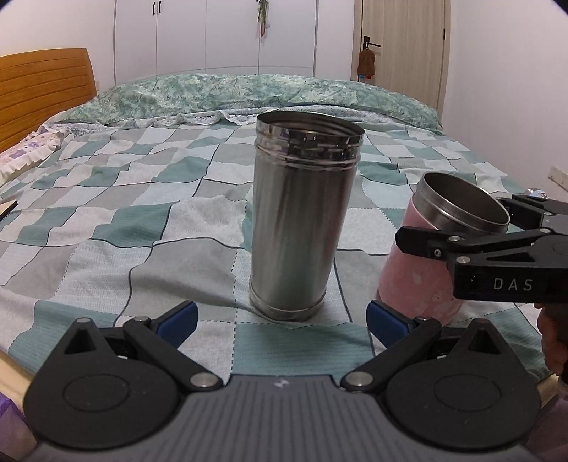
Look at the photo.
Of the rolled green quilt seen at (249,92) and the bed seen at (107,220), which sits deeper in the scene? My answer is the rolled green quilt.
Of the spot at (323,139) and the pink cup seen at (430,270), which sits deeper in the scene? My answer is the pink cup seen at (430,270).
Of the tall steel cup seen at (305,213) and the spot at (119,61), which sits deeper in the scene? My answer is the spot at (119,61).
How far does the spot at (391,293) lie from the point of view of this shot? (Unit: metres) It's about 0.196 metres away.
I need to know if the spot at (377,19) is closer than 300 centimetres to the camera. yes
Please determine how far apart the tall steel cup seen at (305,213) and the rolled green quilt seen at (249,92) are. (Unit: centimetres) My estimate is 95.0 centimetres.
